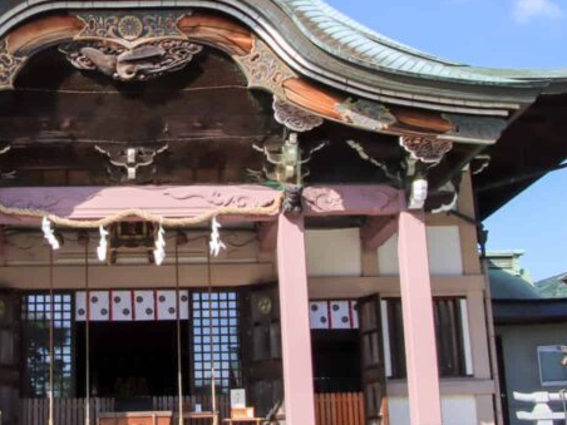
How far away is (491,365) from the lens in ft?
54.7

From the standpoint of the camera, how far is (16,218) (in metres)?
14.2

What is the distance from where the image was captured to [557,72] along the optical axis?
14762mm

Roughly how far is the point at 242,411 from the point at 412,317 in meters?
2.87

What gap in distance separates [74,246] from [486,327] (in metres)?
7.08

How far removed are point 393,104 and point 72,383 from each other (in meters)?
7.62

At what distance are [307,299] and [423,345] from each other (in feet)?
5.86

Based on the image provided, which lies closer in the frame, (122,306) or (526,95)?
(526,95)

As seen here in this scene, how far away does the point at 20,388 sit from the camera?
1668cm

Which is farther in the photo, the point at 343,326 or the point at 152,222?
the point at 343,326

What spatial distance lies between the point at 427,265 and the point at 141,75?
5006 millimetres

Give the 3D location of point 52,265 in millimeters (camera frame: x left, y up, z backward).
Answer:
(4026, -927, -16769)

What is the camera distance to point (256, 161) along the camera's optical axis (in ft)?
54.3

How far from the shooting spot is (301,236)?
48.4 ft

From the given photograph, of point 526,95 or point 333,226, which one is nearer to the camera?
point 526,95

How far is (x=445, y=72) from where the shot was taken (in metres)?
14.4

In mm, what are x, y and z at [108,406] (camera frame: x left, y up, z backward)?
(2942, -3269, -16378)

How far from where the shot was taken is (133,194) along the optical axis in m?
14.6

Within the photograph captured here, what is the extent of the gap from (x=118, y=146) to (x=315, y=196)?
318cm

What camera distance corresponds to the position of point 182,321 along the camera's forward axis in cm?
1808

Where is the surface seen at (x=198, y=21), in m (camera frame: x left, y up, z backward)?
(1.23, 2.78, -14.10)
